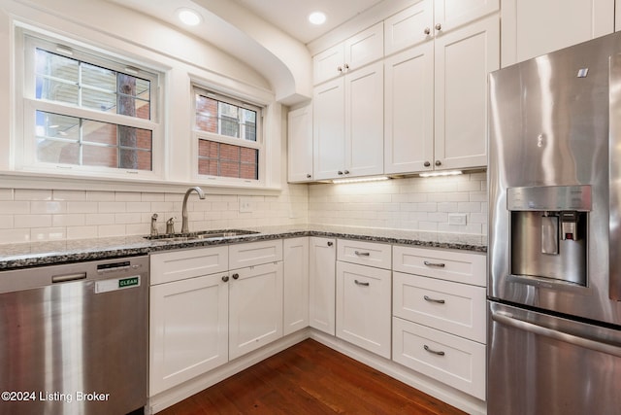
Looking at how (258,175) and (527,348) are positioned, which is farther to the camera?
(258,175)

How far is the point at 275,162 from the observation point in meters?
2.91

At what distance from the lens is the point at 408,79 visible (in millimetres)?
2098

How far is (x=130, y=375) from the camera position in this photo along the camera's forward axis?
152 cm

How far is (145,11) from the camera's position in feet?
6.73

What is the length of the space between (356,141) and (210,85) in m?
1.34

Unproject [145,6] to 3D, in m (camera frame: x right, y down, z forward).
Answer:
(-1.15, -1.40, 2.01)

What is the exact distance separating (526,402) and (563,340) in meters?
0.35

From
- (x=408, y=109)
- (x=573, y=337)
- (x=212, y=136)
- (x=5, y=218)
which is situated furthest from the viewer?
(x=212, y=136)

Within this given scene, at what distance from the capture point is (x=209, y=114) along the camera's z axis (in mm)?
2553

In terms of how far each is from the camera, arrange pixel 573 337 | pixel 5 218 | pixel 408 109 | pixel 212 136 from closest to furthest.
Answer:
pixel 573 337
pixel 5 218
pixel 408 109
pixel 212 136

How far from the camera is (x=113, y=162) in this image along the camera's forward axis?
2037mm

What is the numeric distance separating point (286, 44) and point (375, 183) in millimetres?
1473

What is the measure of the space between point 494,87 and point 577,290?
3.23 feet

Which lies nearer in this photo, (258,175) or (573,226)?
(573,226)

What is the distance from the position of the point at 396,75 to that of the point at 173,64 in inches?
67.0

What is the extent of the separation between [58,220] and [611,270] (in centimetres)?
278

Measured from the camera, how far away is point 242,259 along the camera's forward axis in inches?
79.5

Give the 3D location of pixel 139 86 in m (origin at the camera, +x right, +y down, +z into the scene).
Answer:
(-1.29, -0.92, 2.18)

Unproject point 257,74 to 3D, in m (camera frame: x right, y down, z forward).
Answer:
(-0.51, -1.29, 2.79)

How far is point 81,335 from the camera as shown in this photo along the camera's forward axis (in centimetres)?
136

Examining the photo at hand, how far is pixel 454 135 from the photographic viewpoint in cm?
189

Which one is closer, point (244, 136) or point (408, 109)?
point (408, 109)
